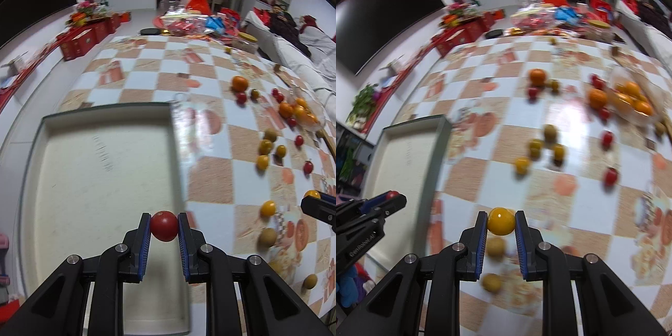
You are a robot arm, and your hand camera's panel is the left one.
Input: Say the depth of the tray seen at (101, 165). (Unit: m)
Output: 0.200 m.
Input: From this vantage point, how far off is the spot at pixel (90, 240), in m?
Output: 0.161 m.
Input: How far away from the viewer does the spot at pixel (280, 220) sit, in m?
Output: 0.185 m.
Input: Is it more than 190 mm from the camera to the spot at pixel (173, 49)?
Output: Yes.
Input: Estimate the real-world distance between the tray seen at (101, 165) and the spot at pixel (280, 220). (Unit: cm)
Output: 27.0 cm.
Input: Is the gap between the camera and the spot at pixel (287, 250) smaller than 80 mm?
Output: No.
